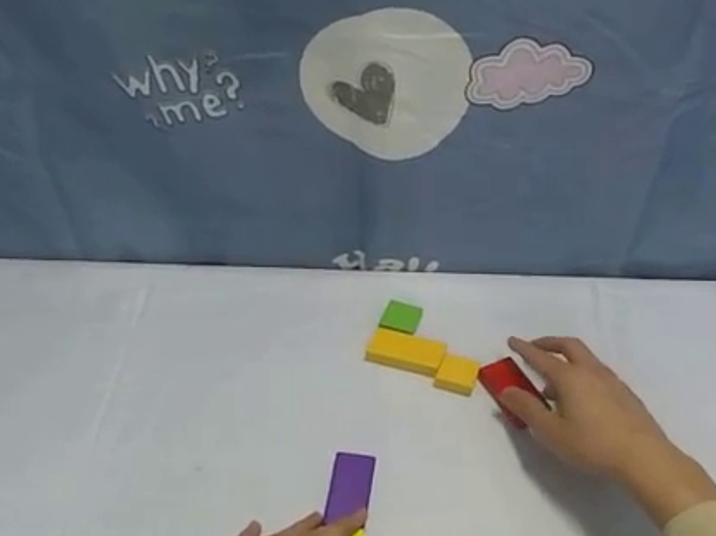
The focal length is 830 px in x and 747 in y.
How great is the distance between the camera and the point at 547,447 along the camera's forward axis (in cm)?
57.8

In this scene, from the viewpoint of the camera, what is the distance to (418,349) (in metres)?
0.672

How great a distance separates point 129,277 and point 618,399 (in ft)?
1.381

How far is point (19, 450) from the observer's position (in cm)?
60.4

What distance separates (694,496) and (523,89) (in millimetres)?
334

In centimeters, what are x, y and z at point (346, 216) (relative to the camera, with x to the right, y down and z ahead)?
(-0.8, -4.8, 70.1)

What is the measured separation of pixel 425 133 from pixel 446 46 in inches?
3.15

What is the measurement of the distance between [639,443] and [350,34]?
0.348 m

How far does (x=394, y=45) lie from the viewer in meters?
0.568

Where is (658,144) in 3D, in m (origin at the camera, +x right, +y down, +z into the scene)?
(0.240, -0.109, 0.654)

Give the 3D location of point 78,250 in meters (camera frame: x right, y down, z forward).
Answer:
(-0.243, -0.017, 0.747)

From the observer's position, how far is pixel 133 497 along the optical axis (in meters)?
0.578

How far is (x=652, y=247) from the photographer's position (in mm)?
726

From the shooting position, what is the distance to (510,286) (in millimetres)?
734

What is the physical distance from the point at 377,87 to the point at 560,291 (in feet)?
0.892

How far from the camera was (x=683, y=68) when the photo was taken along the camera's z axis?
605mm

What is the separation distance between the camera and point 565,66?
1.971 ft
